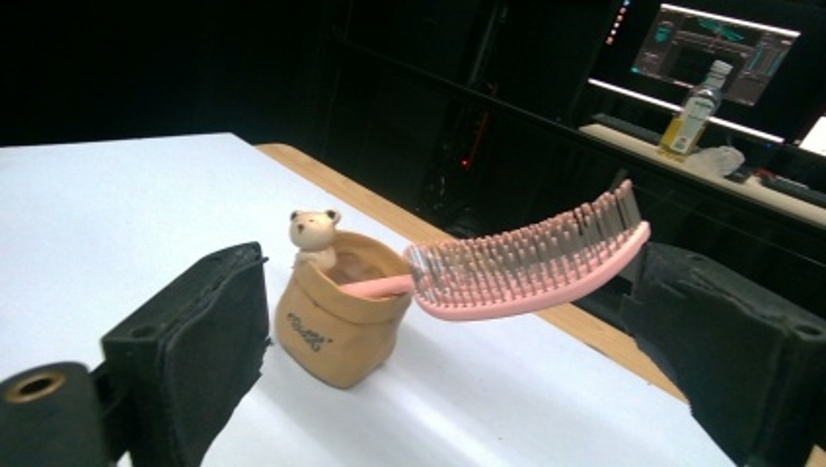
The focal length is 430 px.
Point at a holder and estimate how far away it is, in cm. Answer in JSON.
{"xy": [341, 312], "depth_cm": 24.4}
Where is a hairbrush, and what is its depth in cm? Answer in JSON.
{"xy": [530, 267], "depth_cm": 19.7}
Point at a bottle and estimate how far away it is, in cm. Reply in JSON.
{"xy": [694, 117], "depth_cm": 105.9}
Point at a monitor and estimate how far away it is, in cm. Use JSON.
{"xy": [719, 45], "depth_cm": 124.3}
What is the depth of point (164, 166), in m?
0.47
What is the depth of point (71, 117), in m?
1.02
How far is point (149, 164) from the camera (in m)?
0.46
